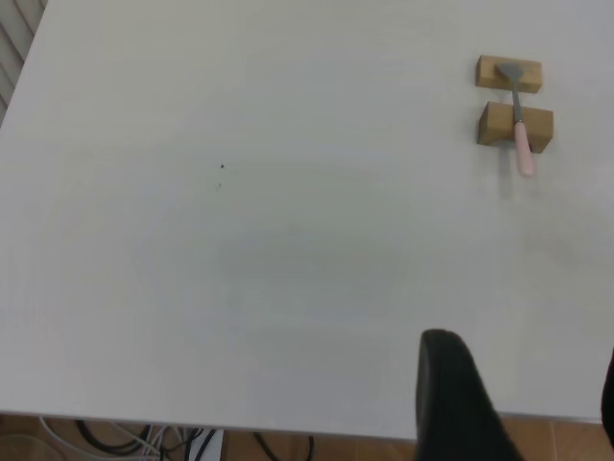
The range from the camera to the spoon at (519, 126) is 21.7 in.
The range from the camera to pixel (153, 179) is 22.0 in.
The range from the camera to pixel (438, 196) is 21.8 in.
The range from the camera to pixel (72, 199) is 21.6 in.
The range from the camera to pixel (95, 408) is 18.2 in.
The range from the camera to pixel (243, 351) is 19.1 in.
